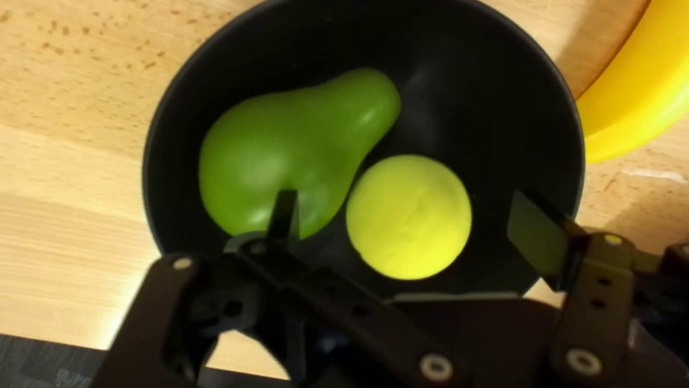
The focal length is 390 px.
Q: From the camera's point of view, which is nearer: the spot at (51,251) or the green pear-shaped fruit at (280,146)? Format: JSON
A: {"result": "green pear-shaped fruit at (280,146)"}
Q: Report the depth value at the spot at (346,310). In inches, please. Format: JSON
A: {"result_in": 3.2}
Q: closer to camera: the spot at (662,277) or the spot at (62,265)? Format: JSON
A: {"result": "spot at (662,277)"}
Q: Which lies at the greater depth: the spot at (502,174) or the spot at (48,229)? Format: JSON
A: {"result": "spot at (48,229)"}
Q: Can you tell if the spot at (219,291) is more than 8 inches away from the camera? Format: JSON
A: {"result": false}
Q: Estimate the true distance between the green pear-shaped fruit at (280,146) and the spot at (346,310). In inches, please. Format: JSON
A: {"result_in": 3.1}
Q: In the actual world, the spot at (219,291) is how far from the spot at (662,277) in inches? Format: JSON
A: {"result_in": 4.6}
